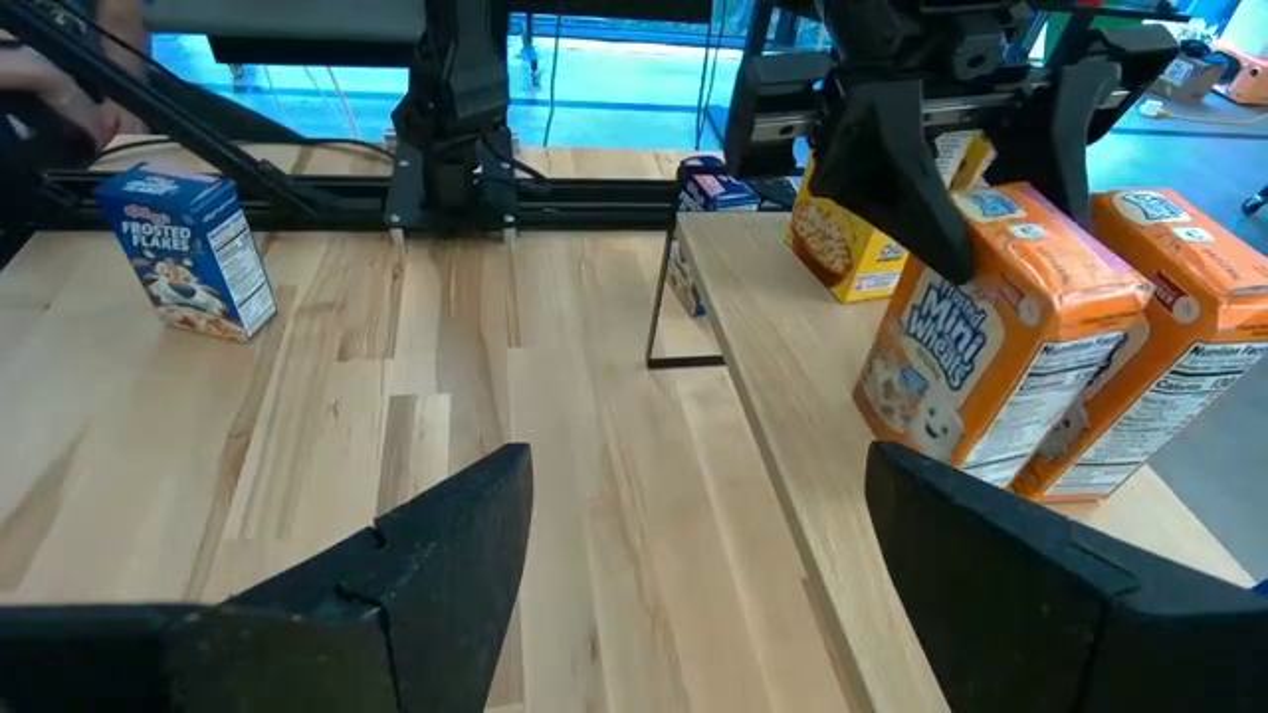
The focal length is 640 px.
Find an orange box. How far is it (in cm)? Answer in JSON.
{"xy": [1185, 353], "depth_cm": 22.4}
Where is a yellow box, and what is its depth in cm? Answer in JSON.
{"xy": [852, 256], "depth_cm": 37.1}
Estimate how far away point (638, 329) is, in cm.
57.5
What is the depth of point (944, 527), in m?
0.08
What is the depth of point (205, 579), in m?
0.37
